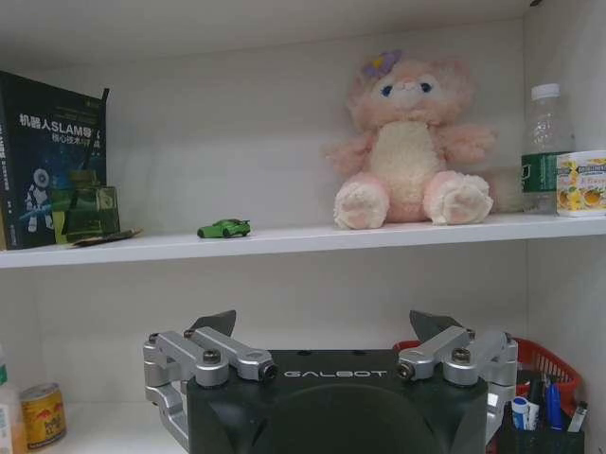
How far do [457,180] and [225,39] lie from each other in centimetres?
44.8

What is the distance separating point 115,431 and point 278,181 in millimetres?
545

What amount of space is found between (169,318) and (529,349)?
0.67 m

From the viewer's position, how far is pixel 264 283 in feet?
2.33

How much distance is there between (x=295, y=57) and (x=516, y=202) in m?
0.45

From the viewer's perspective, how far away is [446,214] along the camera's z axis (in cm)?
46.0

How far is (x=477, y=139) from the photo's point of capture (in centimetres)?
52.3

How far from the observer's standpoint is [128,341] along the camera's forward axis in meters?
0.75

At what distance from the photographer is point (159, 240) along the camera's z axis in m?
0.54

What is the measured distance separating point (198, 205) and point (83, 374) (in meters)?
0.43

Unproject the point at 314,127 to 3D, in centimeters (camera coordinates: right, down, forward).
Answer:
(1.8, -19.1, 67.3)

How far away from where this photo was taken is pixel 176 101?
0.69 meters

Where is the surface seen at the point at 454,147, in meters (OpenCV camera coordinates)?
(0.218, -0.125, 0.540)

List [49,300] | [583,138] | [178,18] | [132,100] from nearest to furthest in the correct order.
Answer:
[583,138] < [178,18] < [132,100] < [49,300]

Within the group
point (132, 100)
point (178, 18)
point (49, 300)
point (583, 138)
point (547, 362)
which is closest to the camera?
point (583, 138)

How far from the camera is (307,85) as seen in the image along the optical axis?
0.67 metres

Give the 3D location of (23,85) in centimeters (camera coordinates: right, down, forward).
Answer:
(-42.4, -22.2, 55.6)

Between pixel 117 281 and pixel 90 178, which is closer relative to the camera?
pixel 90 178

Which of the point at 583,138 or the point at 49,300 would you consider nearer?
the point at 583,138

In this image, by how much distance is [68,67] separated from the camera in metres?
0.70

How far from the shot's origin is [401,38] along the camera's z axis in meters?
0.65

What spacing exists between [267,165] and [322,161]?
0.333 feet

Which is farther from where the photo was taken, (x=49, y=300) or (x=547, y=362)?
(x=49, y=300)
